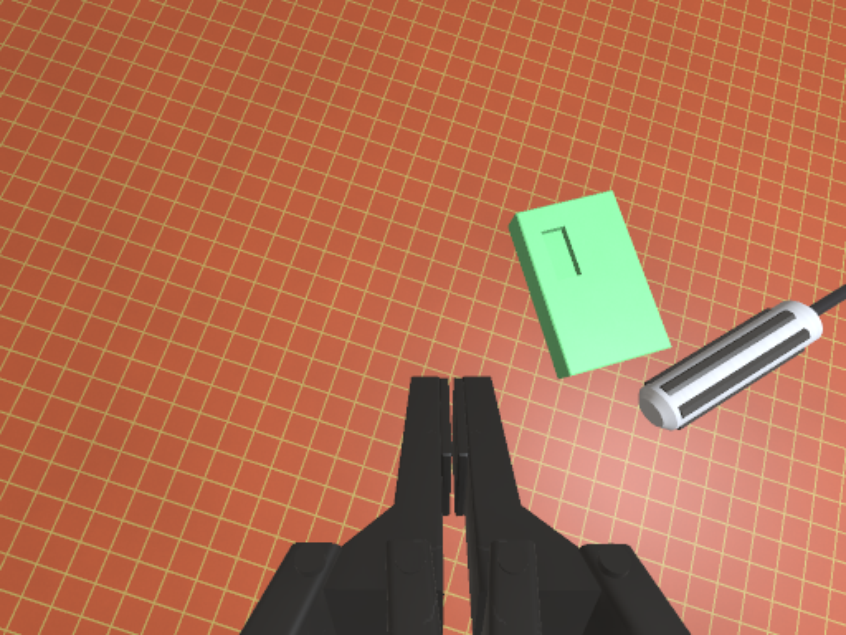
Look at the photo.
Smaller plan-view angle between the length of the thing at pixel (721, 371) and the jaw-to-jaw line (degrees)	29
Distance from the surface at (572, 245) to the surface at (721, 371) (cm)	7
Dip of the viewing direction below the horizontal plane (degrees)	77
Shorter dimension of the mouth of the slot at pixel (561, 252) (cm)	1
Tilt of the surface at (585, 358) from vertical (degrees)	90
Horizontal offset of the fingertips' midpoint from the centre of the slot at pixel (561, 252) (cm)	7
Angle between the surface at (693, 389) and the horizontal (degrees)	7
